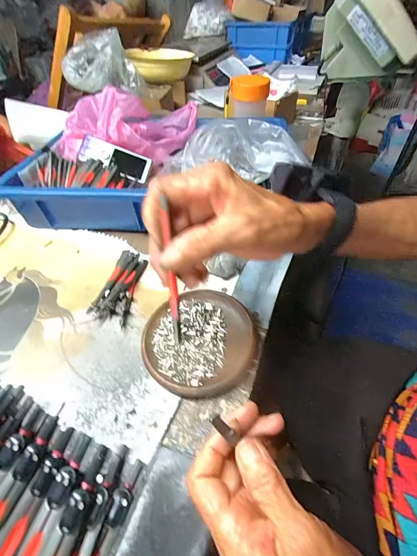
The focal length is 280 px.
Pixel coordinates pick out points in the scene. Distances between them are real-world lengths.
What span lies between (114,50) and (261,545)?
2.764ft

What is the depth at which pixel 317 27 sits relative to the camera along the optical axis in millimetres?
1565

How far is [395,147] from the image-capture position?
164.2 cm

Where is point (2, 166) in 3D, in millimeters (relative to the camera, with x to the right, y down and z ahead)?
(-570, -307, 787)

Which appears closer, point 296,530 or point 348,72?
point 296,530

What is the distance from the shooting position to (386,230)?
25.3 cm

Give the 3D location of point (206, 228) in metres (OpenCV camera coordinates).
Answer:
(-0.001, -0.031, 0.176)

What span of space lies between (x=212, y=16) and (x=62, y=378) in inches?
58.76

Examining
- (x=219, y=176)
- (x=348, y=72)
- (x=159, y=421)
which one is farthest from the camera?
(x=348, y=72)

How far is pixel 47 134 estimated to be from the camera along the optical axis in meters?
0.614

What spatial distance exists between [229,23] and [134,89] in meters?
0.819

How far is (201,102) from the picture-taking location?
85.5 cm

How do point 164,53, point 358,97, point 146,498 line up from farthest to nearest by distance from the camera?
point 164,53
point 358,97
point 146,498

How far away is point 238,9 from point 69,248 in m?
1.402

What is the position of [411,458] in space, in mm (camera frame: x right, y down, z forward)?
(165, 146, 231)

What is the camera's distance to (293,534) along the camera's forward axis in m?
0.136

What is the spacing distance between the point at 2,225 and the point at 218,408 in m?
0.444

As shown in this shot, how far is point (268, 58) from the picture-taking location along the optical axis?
1.213 meters

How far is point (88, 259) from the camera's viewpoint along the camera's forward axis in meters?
0.406

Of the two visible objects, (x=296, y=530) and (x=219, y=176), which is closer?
(x=296, y=530)

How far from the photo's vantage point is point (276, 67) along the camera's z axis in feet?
3.609

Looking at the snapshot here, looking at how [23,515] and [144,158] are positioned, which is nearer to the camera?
[23,515]

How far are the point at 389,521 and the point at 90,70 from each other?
87.7 cm
